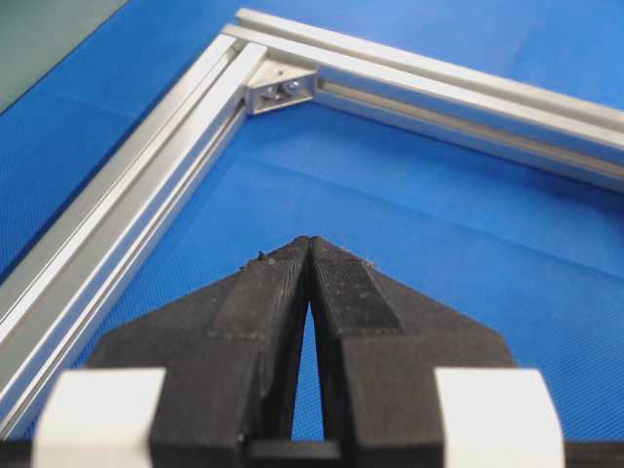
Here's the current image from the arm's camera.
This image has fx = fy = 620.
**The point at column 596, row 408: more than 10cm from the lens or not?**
yes

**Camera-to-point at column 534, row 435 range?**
It's 6.2cm away.

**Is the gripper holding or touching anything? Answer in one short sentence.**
No, the gripper doesn't appear to be holding anything.

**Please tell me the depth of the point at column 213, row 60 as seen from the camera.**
The point at column 213, row 60 sits about 32.2cm away.

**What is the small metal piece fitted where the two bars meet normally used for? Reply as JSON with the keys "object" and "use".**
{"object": "corner bracket", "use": "joining two bars firmly at an angle"}

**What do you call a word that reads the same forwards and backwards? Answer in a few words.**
A palindrome

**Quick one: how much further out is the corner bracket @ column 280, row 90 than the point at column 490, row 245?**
About 4.4cm further away.

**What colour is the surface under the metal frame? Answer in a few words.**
Bright blue

